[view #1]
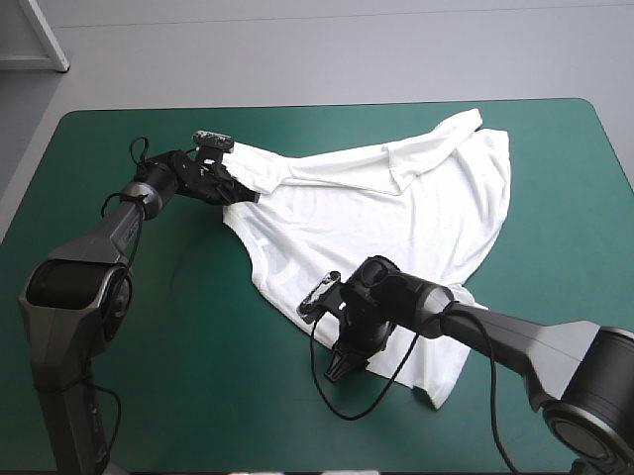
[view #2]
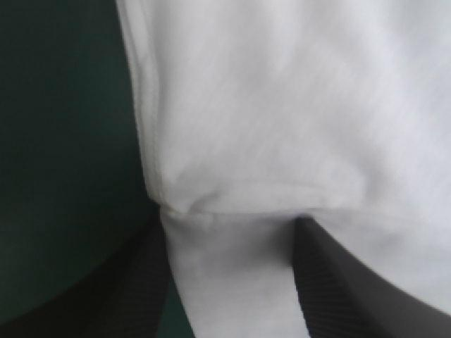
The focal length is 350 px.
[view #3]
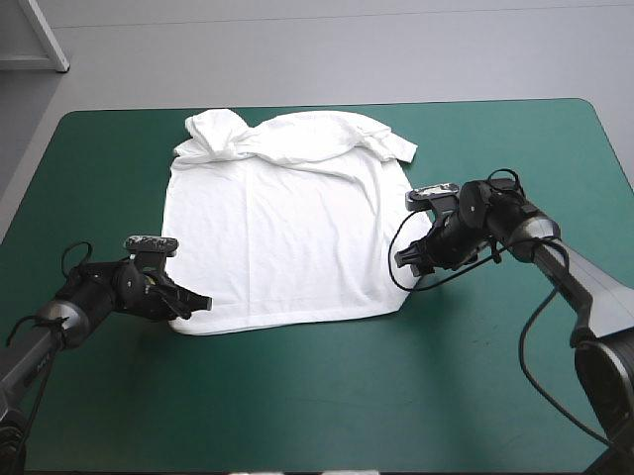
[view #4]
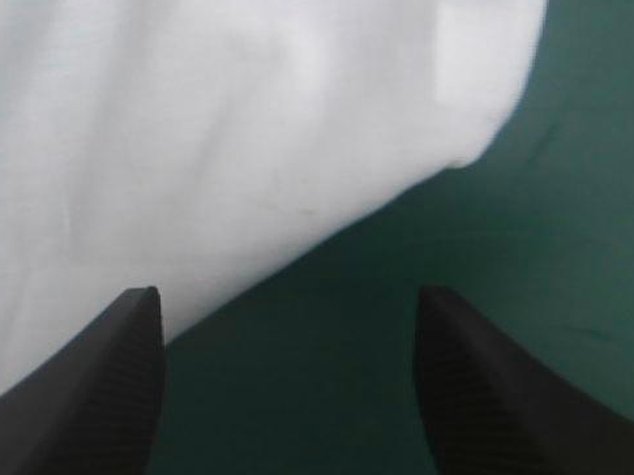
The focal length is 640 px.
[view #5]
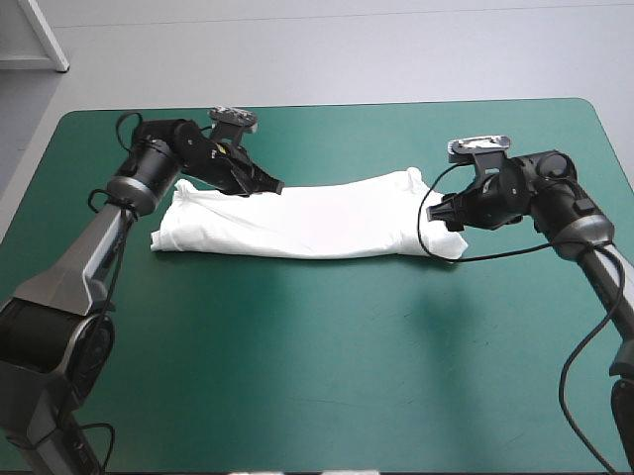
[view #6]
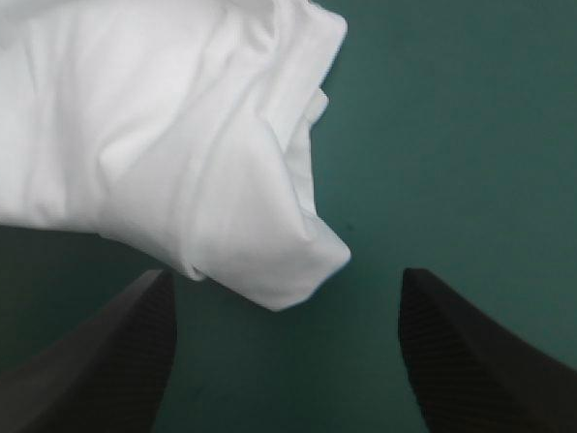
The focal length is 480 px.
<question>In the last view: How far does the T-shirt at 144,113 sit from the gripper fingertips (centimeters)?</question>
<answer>15.6</answer>
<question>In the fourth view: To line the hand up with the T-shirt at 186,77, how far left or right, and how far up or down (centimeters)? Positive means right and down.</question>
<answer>-2.3, -3.8</answer>
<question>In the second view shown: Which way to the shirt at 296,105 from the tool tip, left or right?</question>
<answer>right</answer>
